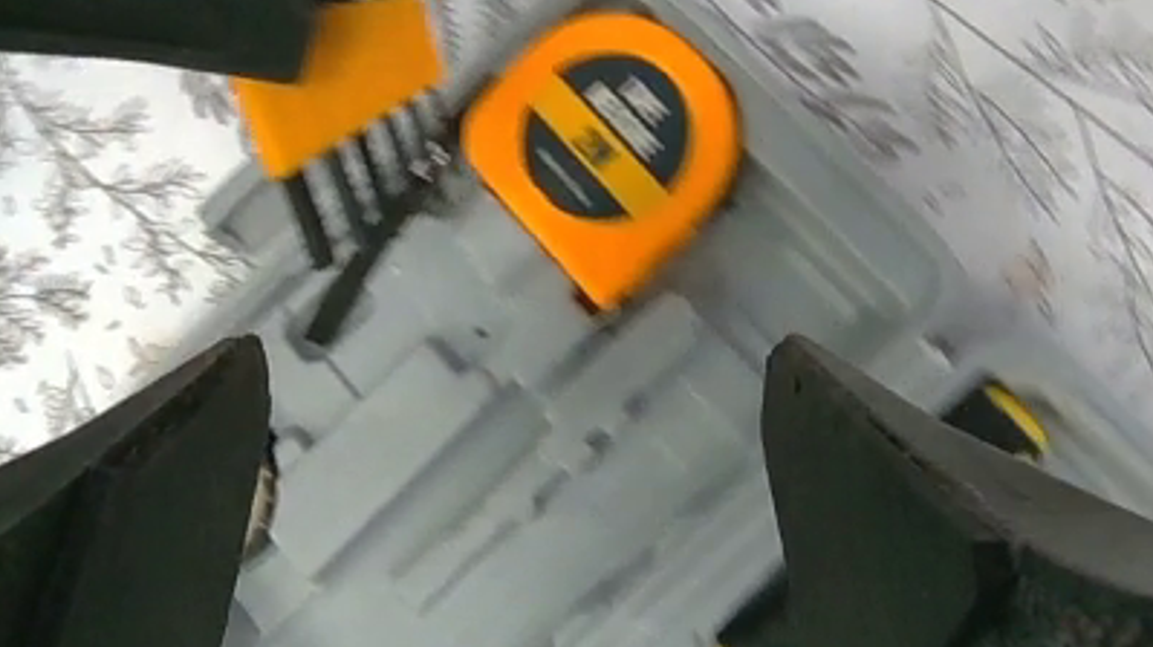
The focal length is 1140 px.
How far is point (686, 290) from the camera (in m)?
0.272
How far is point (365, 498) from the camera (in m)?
0.275
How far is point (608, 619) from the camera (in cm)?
25.2
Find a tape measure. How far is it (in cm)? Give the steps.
Pixel: (605, 140)
Edges: (526, 50), (695, 232)
Size in the image = √((695 − 526)² + (232 − 50)²) = 248 px
Actual size ≈ 6.0 cm
Depth = focal length × actual size / size in the image = 1140 × 6.0 / 248 = 27.6 cm
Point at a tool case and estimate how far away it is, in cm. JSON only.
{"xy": [521, 530], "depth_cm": 26.7}
